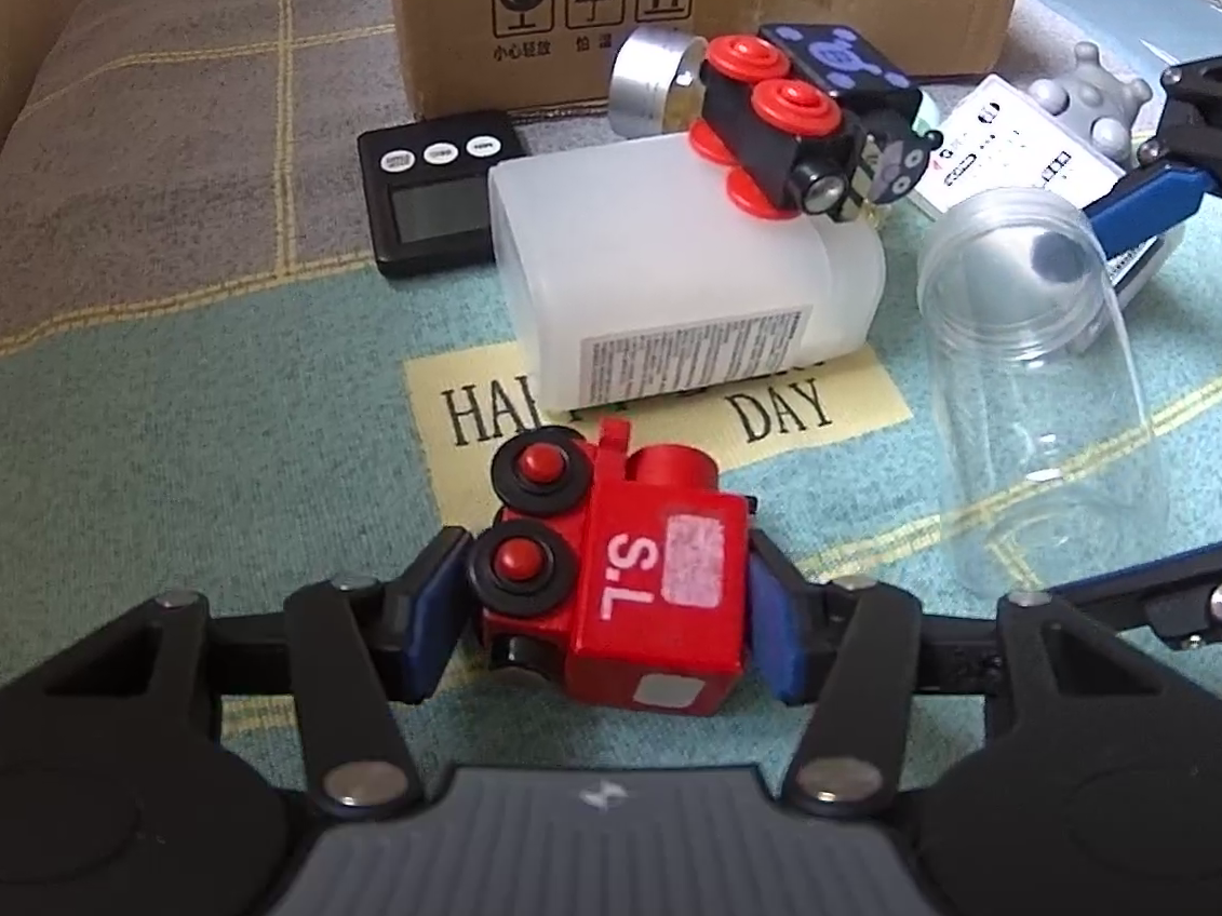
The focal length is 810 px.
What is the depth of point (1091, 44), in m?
0.271
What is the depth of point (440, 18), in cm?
23.9
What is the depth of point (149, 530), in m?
0.167
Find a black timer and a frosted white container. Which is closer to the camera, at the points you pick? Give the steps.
Black timer: at (428, 206), depth: about 23.5 cm
Frosted white container: at (639, 285), depth: about 17.2 cm
Compare the depths: 17.2 < 23.5
Answer: frosted white container
